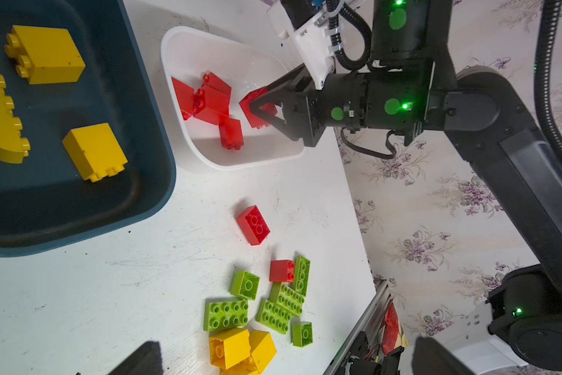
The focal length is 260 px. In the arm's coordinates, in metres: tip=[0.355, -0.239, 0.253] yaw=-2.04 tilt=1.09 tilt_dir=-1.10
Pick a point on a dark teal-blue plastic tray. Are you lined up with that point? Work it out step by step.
Dark teal-blue plastic tray: at (0, 208)
Going straight down, the gripper lands at: (101, 319)
Offset right in the picture ≈ -0.087 m
Offset up in the picture ≈ 0.083 m
Picture right, in the arm's axes = (cos(yaw), sin(yaw)) = (cos(-2.04), sin(-2.04)) = (-0.452, -0.892)
Picture up, in the arm's axes = (-sin(yaw), cos(yaw)) = (0.892, -0.452)
Move = offset right · picture right + offset up · picture up = -0.087 · (-0.452, -0.892) + 0.083 · (0.892, -0.452) = (0.113, 0.040) m
Goal = tip + move = (0.355, -0.239) + (0.113, 0.040) = (0.468, -0.199) m
Length of the move = √(0.113² + 0.040²) = 0.120 m
Lined up (within 0.02 m)? 0.120 ≥ 0.02, so no
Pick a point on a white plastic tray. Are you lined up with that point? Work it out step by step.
White plastic tray: at (195, 52)
Going straight down, the gripper lands at: (101, 319)
Offset right in the picture ≈ 0.035 m
Offset up in the picture ≈ 0.307 m
Picture right, in the arm's axes = (cos(yaw), sin(yaw)) = (cos(-2.04), sin(-2.04)) = (-0.452, -0.892)
Picture up, in the arm's axes = (-sin(yaw), cos(yaw)) = (0.892, -0.452)
Move = offset right · picture right + offset up · picture up = 0.035 · (-0.452, -0.892) + 0.307 · (0.892, -0.452) = (0.258, -0.170) m
Goal = tip + move = (0.355, -0.239) + (0.258, -0.170) = (0.613, -0.409) m
Length of the move = √(0.258² + (-0.170)²) = 0.309 m
Lined up (within 0.02 m)? 0.309 ≥ 0.02, so no
